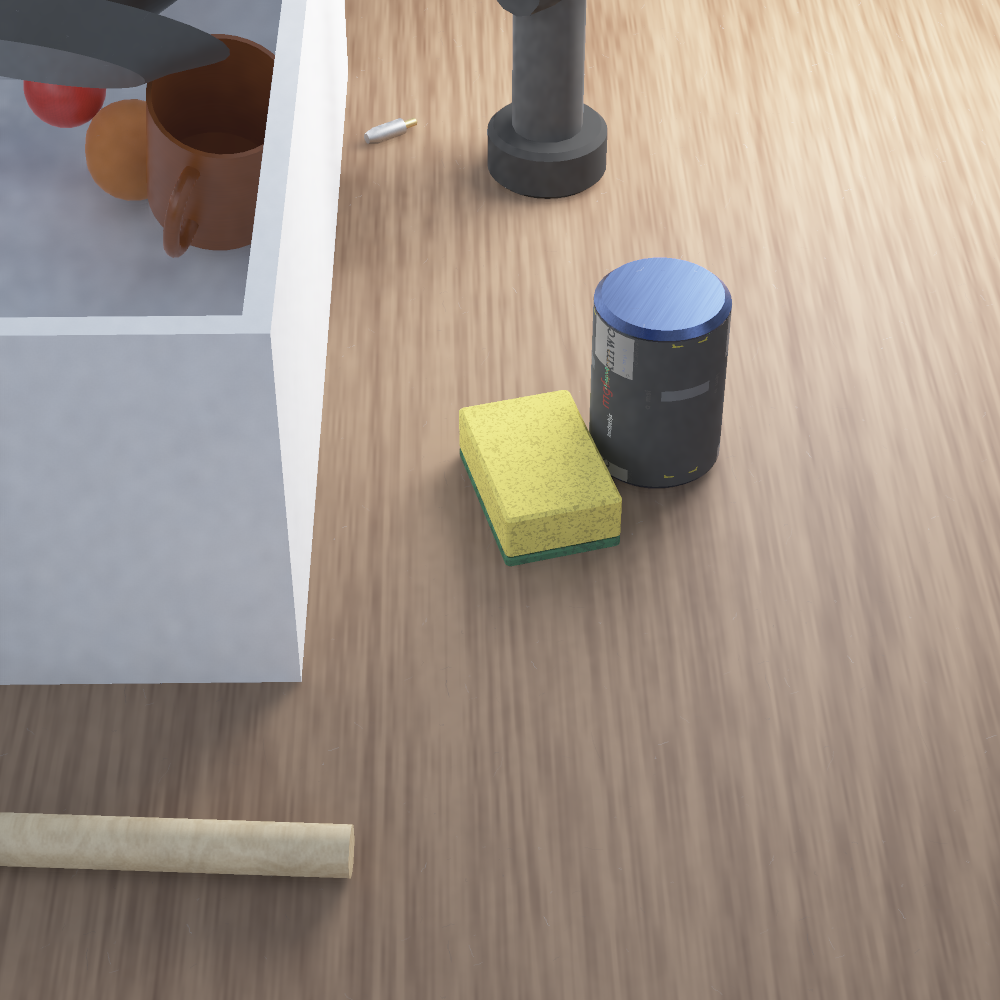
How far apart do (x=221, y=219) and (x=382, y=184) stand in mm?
150

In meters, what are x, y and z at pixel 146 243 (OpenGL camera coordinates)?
(-0.225, 0.163, -1.376)

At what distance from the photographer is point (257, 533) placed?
1.025m

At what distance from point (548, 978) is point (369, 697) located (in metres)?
0.191

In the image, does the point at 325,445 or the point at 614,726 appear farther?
the point at 325,445

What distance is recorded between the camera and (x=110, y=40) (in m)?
1.133

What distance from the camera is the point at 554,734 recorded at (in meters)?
1.065

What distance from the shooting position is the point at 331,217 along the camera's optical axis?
135.2cm

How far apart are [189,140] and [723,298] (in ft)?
1.341

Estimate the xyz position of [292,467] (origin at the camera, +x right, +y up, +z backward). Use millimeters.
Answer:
(-101, 16, -1052)

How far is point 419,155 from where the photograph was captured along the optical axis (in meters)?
1.459

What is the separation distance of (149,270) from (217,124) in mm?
106

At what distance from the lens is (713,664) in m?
1.101

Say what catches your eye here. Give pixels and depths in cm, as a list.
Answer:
- sponge (539, 477): 115.8 cm
- plug (388, 130): 146.5 cm

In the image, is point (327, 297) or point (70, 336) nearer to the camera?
point (70, 336)

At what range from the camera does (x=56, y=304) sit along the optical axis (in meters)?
1.327

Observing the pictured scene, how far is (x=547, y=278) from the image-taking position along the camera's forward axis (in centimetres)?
135.2

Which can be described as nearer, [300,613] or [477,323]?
[300,613]
